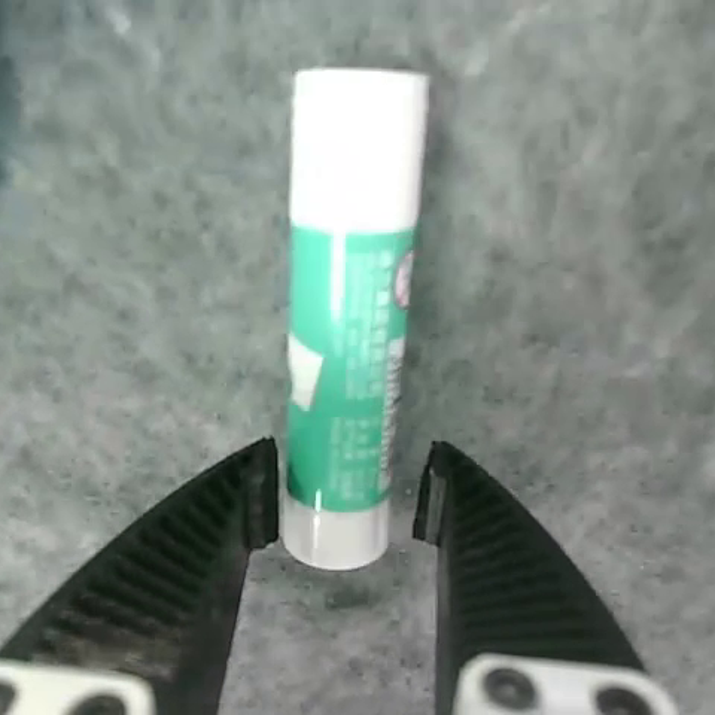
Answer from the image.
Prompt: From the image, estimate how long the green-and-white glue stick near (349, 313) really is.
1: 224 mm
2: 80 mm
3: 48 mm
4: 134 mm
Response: 2: 80 mm

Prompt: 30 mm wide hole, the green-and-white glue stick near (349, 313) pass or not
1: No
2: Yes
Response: 2: Yes

